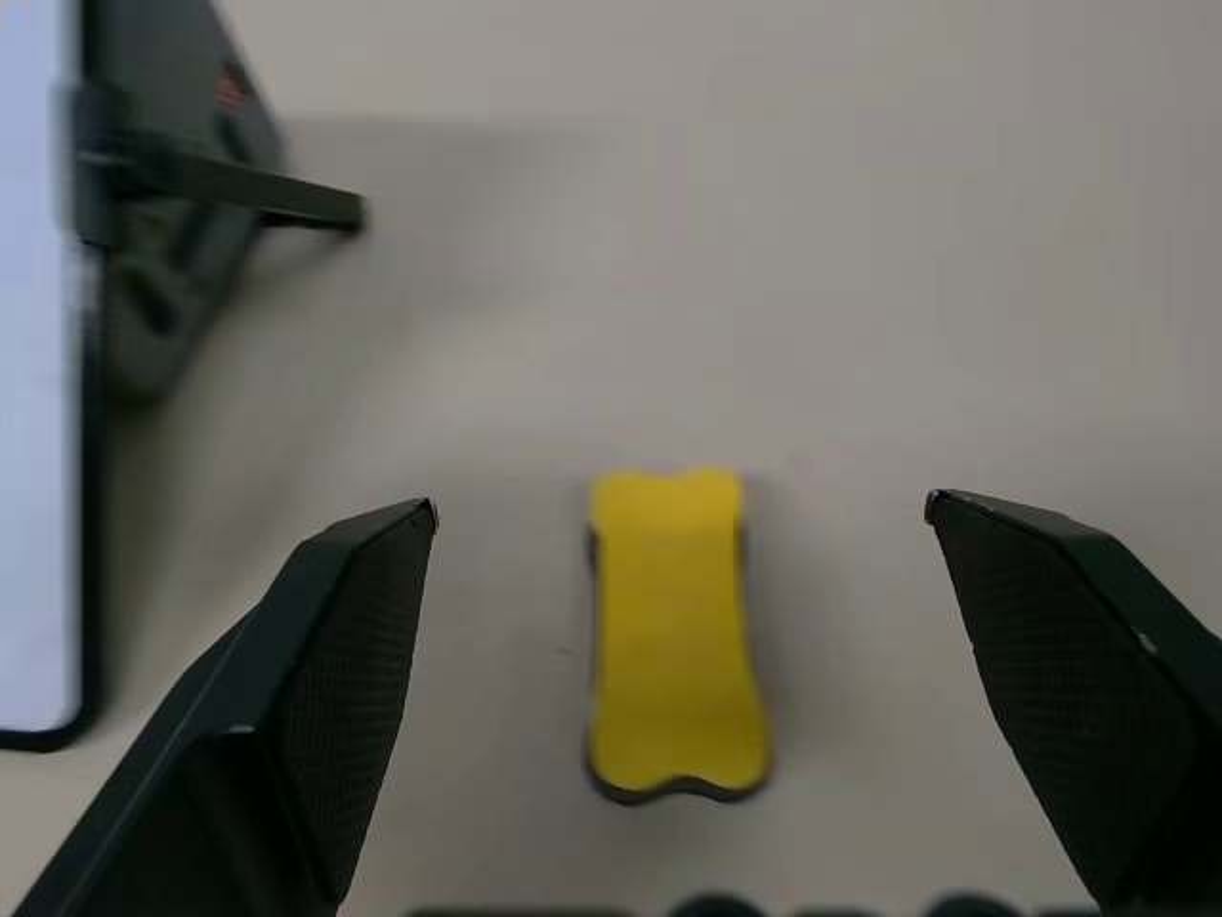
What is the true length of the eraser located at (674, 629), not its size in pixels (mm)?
64 mm.
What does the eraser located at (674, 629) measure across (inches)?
1.2 in.
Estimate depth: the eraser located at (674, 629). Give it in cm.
15.2 cm.
